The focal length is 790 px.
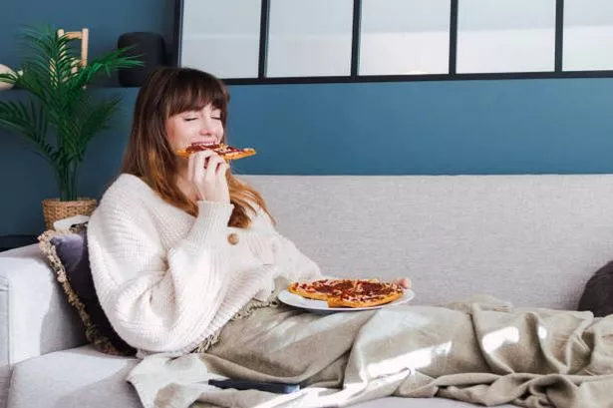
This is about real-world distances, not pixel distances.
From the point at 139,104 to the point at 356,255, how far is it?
0.78 metres

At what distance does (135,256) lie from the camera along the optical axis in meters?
1.72

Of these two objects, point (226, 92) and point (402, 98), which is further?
point (402, 98)

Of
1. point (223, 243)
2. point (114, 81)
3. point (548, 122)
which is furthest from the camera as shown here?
point (114, 81)

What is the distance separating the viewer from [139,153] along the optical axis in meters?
2.00

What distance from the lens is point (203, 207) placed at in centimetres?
183

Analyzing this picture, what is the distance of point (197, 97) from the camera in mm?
2012

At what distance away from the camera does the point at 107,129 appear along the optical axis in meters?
3.34

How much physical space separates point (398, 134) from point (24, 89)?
5.66ft

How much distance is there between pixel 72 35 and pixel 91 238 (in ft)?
6.13

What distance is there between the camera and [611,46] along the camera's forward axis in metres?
2.88

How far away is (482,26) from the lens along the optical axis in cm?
302

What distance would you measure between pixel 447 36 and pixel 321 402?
1.93 meters

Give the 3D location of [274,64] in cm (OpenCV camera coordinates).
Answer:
(-13, -58, 327)

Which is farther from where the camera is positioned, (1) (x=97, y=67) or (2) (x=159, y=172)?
(1) (x=97, y=67)

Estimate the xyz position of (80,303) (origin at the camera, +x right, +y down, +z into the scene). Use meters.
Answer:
(-0.51, 0.23, 1.78)

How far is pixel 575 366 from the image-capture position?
4.91 ft

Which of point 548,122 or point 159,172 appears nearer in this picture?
point 159,172

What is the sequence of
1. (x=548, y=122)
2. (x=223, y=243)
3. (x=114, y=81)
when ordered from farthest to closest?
(x=114, y=81) → (x=548, y=122) → (x=223, y=243)

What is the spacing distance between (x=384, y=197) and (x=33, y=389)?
1.18m

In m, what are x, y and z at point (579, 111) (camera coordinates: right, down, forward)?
(0.97, -0.33, 2.81)

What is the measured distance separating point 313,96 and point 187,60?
0.62 m

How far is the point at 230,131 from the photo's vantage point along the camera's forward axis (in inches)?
126
